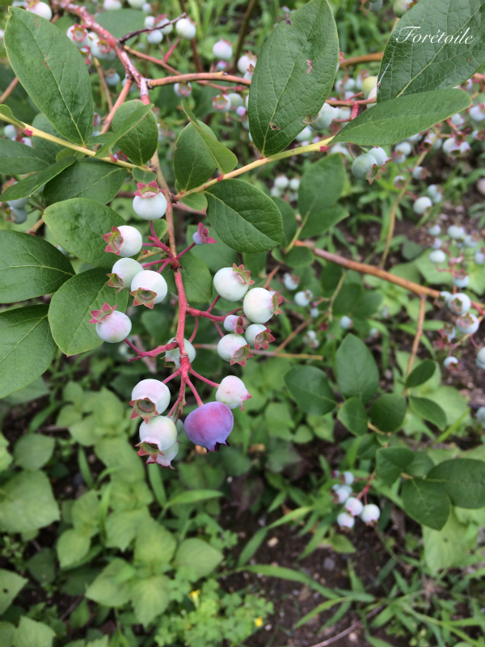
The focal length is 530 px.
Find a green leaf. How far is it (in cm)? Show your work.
Location: (403, 116)
Edge pixels: (332, 141), (468, 95)
Size in pixels = √((468 − 332)² + (141 − 95)²) = 144 px
True size ≈ 3.8 cm
Depth = focal length × true size / size in pixels = 530 × 3.8 / 144 = 14.0 cm
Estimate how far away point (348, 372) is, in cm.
26.3
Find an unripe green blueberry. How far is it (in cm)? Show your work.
Location: (149, 399)
Edge pixels: (132, 417), (163, 383)
Size in pixels = √((163 − 132)² + (417 − 383)²) = 46 px
True size ≈ 1.3 cm
Depth = focal length × true size / size in pixels = 530 × 1.3 / 46 = 15.0 cm
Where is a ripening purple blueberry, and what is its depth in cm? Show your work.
Location: (209, 425)
Edge pixels: (191, 441), (229, 409)
Size in pixels = √((229 − 191)² + (441 − 409)²) = 50 px
True size ≈ 1.4 cm
Depth = focal length × true size / size in pixels = 530 × 1.4 / 50 = 14.8 cm
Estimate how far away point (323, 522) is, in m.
0.39
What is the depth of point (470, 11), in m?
0.15
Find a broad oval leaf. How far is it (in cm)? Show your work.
Location: (52, 73)
Edge pixels: (13, 8), (89, 139)
Size in pixels = √((89 − 13)² + (139 − 8)²) = 151 px
True size ≈ 4.7 cm
Depth = focal length × true size / size in pixels = 530 × 4.7 / 151 = 16.5 cm
